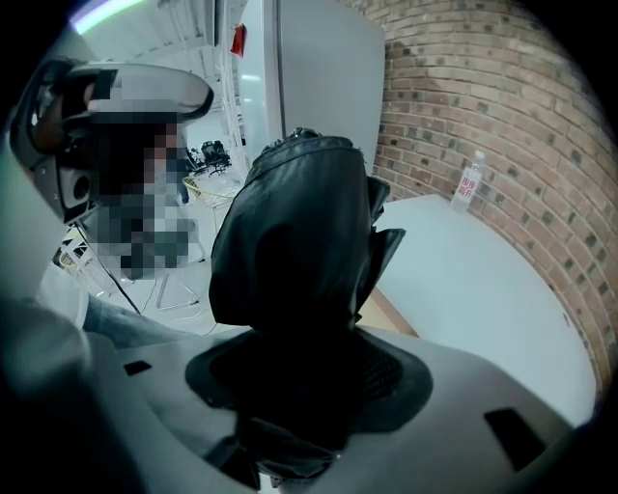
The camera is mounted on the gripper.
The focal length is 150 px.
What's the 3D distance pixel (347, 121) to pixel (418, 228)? Roughly 49.2cm in a straight line.
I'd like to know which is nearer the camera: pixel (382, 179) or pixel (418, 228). Pixel (418, 228) is closest.
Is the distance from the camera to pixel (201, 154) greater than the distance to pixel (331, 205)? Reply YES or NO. YES
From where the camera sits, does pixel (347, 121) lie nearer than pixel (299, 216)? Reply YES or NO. NO
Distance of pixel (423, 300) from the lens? Somewhere near 17.6cm.
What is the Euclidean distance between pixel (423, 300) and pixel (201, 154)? My estimate is 524.5cm.
